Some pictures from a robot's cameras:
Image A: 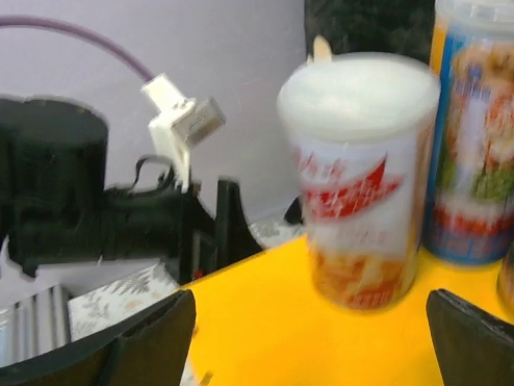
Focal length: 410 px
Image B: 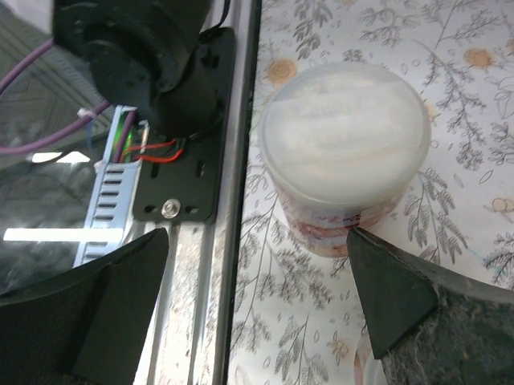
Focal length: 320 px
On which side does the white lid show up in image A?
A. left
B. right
B. right
